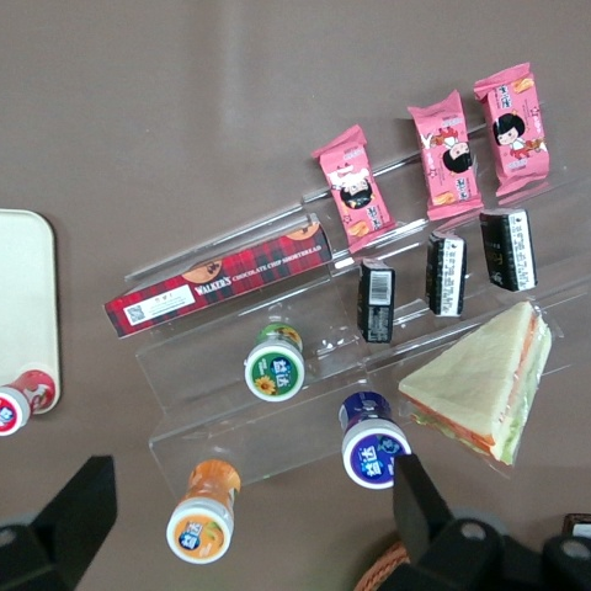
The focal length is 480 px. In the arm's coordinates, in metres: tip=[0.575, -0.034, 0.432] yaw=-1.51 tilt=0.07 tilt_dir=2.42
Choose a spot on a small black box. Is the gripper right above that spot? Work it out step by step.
Small black box: pixel (377, 277)
Where the gripper would land: (300, 277)
Gap right in the image ~ 0.076 m
Gap up in the image ~ 0.015 m
Image right, in the arm's axes = (cos(yaw), sin(yaw)) = (cos(-1.51), sin(-1.51)) = (0.061, -0.998)
Image up, in the arm's axes = (-sin(yaw), cos(yaw)) = (0.998, 0.061)
Move = gap right * image right + gap up * image up = 0.076 * (0.061, -0.998) + 0.015 * (0.998, 0.061) = (0.020, -0.075) m
Goal = tip + move = (0.575, -0.034) + (0.020, -0.075) = (0.595, -0.109) m
Length of the move = sqrt(0.020**2 + (-0.075)**2) = 0.078 m
Lined up (within 0.02 m)? 0.078 >= 0.02, so no
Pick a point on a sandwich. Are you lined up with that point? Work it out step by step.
Sandwich: pixel (473, 393)
Where the gripper would land: (300, 277)
Gap right in the image ~ 0.143 m
Gap up in the image ~ -0.069 m
Image right, in the arm's axes = (cos(yaw), sin(yaw)) = (cos(-1.51), sin(-1.51)) = (0.061, -0.998)
Image up, in the arm's axes = (-sin(yaw), cos(yaw)) = (0.998, 0.061)
Move = gap right * image right + gap up * image up = 0.143 * (0.061, -0.998) + (-0.069) * (0.998, 0.061) = (-0.060, -0.147) m
Goal = tip + move = (0.575, -0.034) + (-0.060, -0.147) = (0.515, -0.181) m
Length of the move = sqrt((-0.060)**2 + (-0.147)**2) = 0.159 m
Lined up (within 0.02 m)? 0.159 >= 0.02, so no
